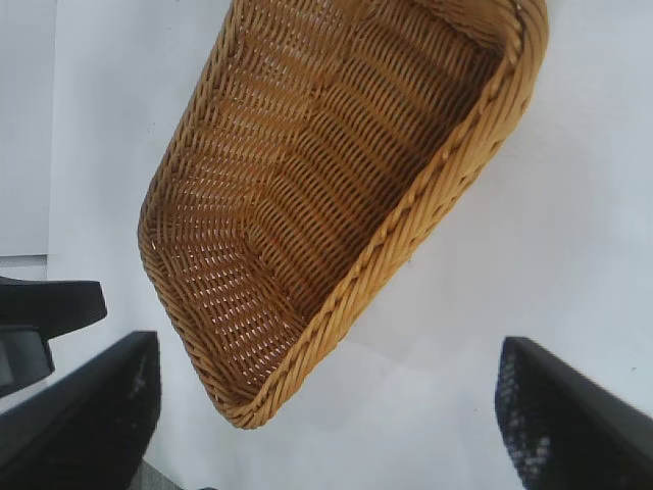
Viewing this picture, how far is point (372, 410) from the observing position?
0.340 meters

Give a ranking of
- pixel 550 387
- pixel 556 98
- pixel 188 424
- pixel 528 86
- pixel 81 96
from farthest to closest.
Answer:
pixel 81 96 → pixel 188 424 → pixel 556 98 → pixel 528 86 → pixel 550 387

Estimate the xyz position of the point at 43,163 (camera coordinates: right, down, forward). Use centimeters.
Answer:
(-37.6, -9.2, 69.3)

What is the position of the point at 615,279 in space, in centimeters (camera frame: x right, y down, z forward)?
(13.7, 2.2, 25.2)

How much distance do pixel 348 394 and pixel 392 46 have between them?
0.230 metres

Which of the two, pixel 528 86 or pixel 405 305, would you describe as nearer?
pixel 528 86

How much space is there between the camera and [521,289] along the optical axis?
0.918 ft

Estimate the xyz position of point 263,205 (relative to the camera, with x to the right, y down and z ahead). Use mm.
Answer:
(-51, -22, 406)

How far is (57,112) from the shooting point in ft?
2.166

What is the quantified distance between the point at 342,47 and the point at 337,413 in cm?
24.9

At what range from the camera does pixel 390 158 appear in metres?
0.332

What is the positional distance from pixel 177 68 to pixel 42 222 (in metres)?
0.350

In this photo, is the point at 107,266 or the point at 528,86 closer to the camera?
the point at 528,86

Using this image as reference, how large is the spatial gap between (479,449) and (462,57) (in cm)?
22.1

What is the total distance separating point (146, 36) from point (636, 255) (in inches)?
18.91

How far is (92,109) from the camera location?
0.601 meters

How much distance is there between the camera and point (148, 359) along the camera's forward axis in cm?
11.2

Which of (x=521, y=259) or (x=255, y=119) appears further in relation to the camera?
(x=255, y=119)

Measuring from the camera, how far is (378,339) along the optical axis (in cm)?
33.9

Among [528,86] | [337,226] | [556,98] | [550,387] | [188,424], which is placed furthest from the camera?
[188,424]

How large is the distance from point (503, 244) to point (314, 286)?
0.456 feet

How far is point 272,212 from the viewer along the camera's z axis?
1.313 ft

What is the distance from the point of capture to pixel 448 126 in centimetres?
30.5
